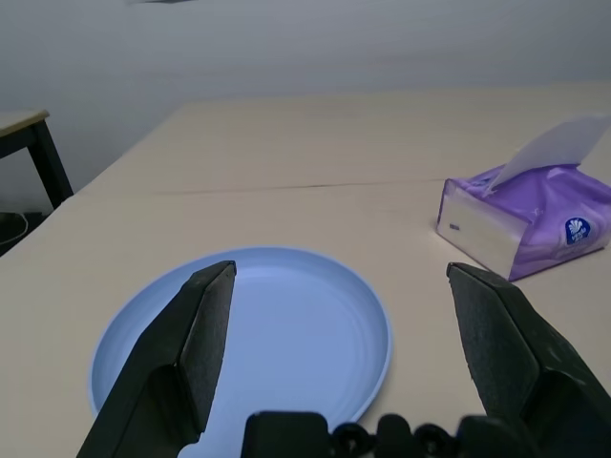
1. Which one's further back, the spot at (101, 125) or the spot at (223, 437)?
the spot at (101, 125)
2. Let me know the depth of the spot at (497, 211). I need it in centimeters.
29.7 centimeters
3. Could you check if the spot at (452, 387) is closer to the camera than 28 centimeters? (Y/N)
Y
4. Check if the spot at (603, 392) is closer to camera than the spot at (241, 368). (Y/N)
Y
